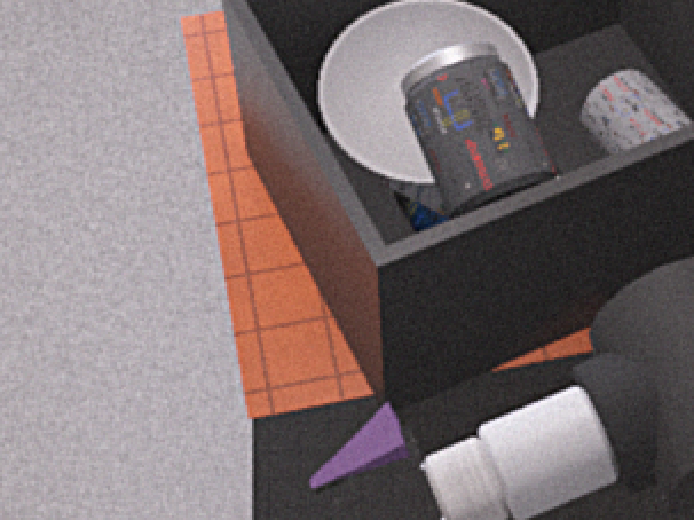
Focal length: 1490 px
### I'd like the distance from the camera to the jar at (472, 127). Answer in a sentence.
I'd say 106.7 centimeters.

### Nearer to camera: the spot at (569, 58), or the spot at (589, 250)? Tell me briefly.
the spot at (589, 250)

### In this image, which is closer: the spot at (388, 51) or the spot at (436, 234)? Tell me briefly.
Looks like the spot at (436, 234).

### Tell me the distance from the camera to the spot at (642, 51). Tell me briefly.
140.8 centimeters or so.

### From the camera, how far is the spot at (450, 326)? Tell me briefly.
About 114.1 centimeters.

### Give me the depth of the spot at (596, 296). Answer in a sentence.
Its depth is about 120.9 centimeters.

